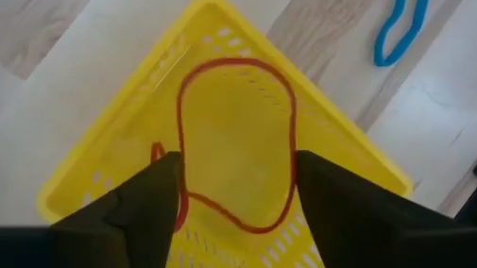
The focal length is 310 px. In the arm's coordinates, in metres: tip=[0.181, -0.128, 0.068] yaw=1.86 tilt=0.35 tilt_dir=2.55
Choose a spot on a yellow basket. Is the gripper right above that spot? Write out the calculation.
Yellow basket: pixel (237, 139)
Going straight down, the gripper lands at: (195, 125)
Gap right in the picture ≈ 0.027 m
Gap up in the picture ≈ -0.010 m
Picture right, in the arm's axes = (cos(yaw), sin(yaw)) = (cos(1.86), sin(1.86)) = (-0.285, 0.958)
Picture up, in the arm's axes = (-sin(yaw), cos(yaw)) = (-0.958, -0.285)
Move = gap right × picture right + gap up × picture up = 0.027 × (-0.285, 0.958) + (-0.010) × (-0.958, -0.285) = (0.002, 0.029) m
Target = tip + move = (0.181, -0.128) + (0.002, 0.029) = (0.183, -0.099) m
Length of the move = √(0.002² + 0.029²) = 0.029 m
Lined up (within 0.02 m)? 0.029 ≥ 0.02, so no
